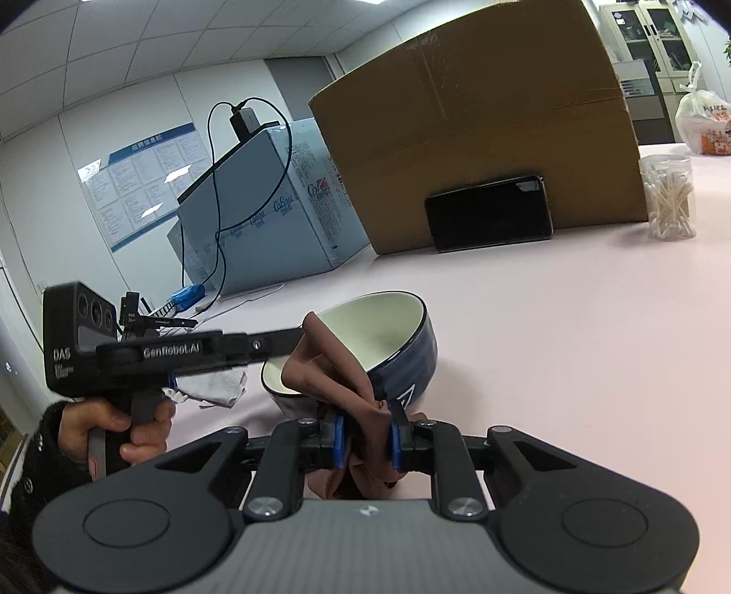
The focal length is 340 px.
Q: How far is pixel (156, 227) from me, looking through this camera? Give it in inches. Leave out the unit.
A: 92.2
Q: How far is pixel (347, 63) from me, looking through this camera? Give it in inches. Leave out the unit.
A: 144.6
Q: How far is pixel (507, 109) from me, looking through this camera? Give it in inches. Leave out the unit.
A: 12.3
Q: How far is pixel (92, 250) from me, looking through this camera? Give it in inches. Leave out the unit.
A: 76.2
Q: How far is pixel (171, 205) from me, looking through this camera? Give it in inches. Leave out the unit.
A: 95.5
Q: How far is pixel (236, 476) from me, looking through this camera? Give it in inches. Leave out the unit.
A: 3.0
